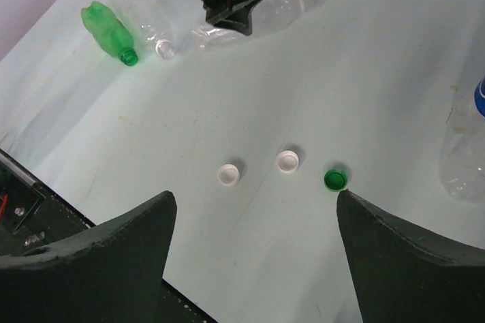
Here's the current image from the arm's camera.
If the green bottle seen at column 108, row 33 and the green cap seen at column 336, row 179 traded places, would the green bottle seen at column 108, row 33 end up to the left or right of the green cap seen at column 336, row 179?
Answer:
right
Wiping the photo from its right edge toward its left edge, which gets reached sooner, the green bottle seen at column 108, row 33 or the green cap seen at column 336, row 179?
Answer:
the green cap
